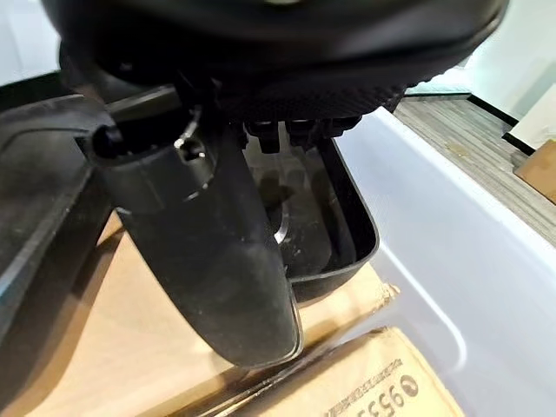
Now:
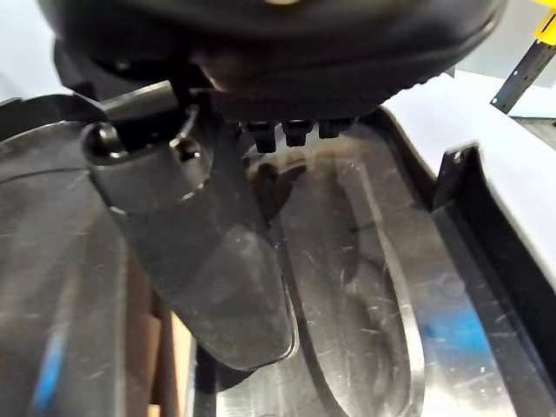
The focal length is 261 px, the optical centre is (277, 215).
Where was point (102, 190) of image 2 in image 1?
on the gripper
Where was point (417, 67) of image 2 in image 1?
on the gripper
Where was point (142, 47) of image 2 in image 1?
on the gripper
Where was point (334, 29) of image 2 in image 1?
on the gripper
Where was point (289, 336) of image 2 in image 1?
on the gripper
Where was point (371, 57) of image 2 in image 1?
on the gripper
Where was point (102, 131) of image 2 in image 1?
on the gripper
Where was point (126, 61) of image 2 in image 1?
on the gripper
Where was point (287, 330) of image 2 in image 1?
on the gripper
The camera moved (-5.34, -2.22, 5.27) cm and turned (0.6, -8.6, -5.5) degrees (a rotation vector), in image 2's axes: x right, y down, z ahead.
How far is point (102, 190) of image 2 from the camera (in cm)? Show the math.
Match in image 1: it moves with the camera, so can't triangulate
Depth by eye ≈ 5.4 cm
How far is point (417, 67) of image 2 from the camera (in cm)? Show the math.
Match in image 1: it moves with the camera, so can't triangulate
Depth by eye ≈ 5.9 cm
